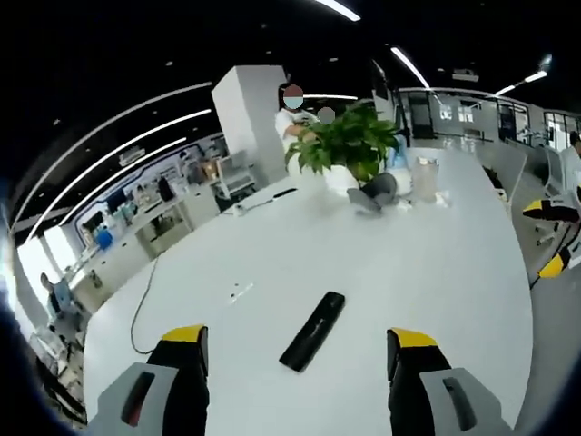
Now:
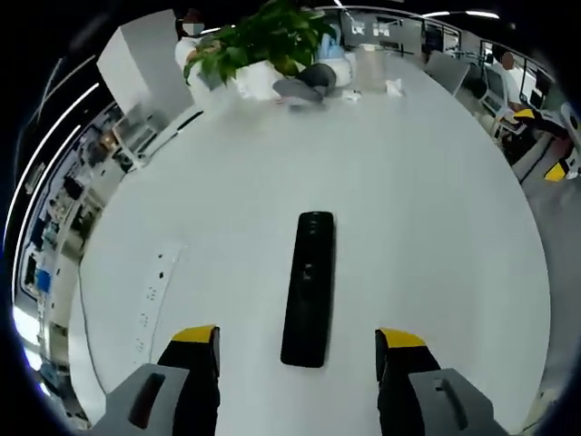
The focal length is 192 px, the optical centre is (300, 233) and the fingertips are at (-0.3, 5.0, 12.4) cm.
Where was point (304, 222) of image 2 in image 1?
[328, 297]
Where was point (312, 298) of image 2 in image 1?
[314, 337]
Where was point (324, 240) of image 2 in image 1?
[335, 310]
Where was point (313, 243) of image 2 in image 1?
[328, 310]
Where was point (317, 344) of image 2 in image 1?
[303, 360]
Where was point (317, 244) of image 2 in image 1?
[331, 311]
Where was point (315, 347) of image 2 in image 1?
[301, 361]
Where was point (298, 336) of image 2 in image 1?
[295, 352]
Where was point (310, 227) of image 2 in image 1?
[332, 301]
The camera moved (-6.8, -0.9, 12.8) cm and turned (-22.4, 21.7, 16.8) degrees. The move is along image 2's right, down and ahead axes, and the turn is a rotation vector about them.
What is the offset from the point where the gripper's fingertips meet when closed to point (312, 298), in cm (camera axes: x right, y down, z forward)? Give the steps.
Match in image 1: (314, 337)
Lens distortion: too large to triangulate
Depth by eye: about 16.5 cm
Right of the camera: about 1.1 cm
Down from the camera: about 5.8 cm
From the fingertips = (right, down, depth) - fingertips = (1.1, 5.8, 16.5) - (-0.3, 5.0, 12.4) = (1.4, 0.8, 4.1) cm
If I closed now, would that point be between the fingertips? no
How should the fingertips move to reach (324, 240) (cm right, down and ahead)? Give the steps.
Match in image 1: (335, 310)
Lens distortion: too large to triangulate
Depth by eye: about 19.1 cm
Right of the camera = (x - centre x) * depth / focal length = (324 - 300) * 19.1 / 192 = 2.4 cm
Down from the camera = (y - centre y) * depth / focal length = (240 - 233) * 19.1 / 192 = 0.7 cm
From the fingertips = (right, down, depth) - fingertips = (2.4, 0.7, 19.1) - (-0.3, 5.0, 12.4) = (2.7, -4.3, 6.7) cm
If I closed now, would that point be between the fingertips? no
